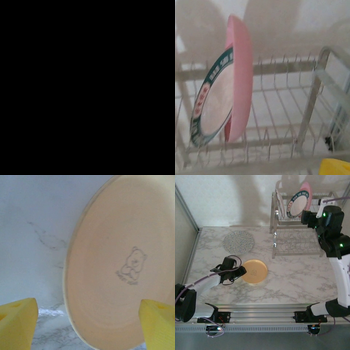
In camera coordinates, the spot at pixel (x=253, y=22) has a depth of 45 cm.
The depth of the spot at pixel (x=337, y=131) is 73 cm.
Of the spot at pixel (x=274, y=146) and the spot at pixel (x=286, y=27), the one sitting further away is the spot at pixel (x=274, y=146).
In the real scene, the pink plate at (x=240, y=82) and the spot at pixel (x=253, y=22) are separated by 28 cm, point to point.
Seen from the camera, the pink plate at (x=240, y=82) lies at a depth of 22 cm.
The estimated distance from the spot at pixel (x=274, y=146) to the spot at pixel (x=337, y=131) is 23 cm.
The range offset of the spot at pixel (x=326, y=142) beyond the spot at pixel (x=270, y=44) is 23 cm.
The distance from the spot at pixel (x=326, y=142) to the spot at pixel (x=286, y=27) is 46 cm.
